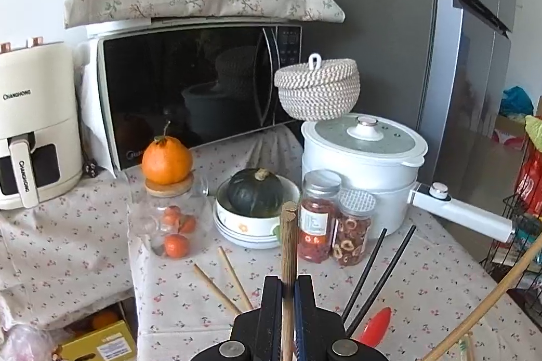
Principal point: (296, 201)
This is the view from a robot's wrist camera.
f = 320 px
Q: The camera defines the axes x right, y down, z forward. What's the position of the green squash relative to it in centimeters?
A: -6.0, -2.4, 53.8
